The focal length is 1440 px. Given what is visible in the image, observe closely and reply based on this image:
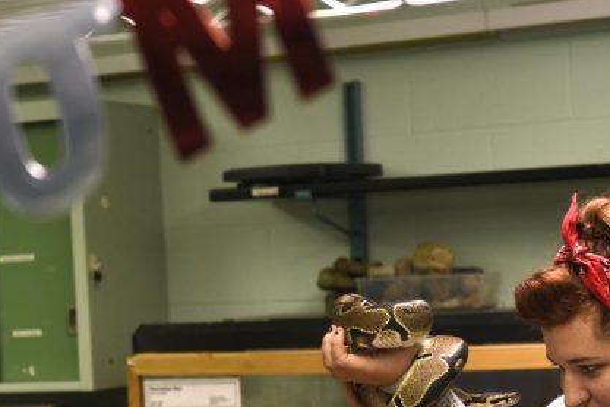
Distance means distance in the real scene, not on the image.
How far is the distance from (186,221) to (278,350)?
98 cm

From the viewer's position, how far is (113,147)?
12.6 ft

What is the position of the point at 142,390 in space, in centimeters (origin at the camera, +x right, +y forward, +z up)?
(-38, 333, -44)

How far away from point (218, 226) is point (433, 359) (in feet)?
8.31

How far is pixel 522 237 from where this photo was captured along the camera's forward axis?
3648mm

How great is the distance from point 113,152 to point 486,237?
101 centimetres

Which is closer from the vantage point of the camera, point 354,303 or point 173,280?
point 354,303

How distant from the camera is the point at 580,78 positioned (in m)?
3.62

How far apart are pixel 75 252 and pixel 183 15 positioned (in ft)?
9.37

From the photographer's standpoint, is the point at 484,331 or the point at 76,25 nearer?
the point at 76,25

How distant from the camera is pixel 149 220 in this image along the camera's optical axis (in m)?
4.04

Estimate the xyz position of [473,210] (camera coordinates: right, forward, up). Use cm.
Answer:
(43, 371, -2)

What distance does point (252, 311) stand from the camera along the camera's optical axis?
157 inches

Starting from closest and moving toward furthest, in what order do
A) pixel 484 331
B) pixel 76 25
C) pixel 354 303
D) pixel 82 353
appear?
pixel 76 25
pixel 354 303
pixel 484 331
pixel 82 353

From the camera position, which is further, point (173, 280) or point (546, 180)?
point (173, 280)

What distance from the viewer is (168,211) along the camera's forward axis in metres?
4.11

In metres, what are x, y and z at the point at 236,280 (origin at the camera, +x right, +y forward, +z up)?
(-0.19, 4.01, -0.21)

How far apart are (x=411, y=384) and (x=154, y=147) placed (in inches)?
104

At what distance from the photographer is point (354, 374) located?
4.97 feet

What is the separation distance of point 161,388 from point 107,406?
83 cm

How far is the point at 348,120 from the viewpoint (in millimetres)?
3857

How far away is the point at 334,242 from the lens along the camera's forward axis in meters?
3.87

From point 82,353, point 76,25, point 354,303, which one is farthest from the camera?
point 82,353
